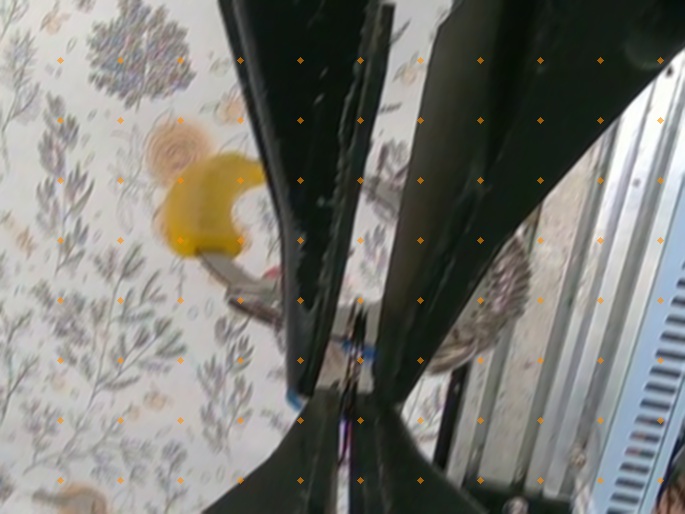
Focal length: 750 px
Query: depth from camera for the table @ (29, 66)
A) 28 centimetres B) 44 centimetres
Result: B
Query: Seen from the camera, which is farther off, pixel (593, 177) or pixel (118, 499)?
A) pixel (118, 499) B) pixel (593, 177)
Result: A
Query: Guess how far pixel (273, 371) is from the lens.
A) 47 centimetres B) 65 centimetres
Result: A
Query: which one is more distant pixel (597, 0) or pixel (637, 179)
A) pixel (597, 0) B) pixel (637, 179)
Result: B
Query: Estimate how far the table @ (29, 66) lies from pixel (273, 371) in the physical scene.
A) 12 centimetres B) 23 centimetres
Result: B
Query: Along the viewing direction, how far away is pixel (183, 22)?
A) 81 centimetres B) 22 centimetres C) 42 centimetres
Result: C
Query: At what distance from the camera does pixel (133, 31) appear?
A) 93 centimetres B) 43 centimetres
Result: B
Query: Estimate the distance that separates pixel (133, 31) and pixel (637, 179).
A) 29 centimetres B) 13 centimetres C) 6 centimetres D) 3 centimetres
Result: A
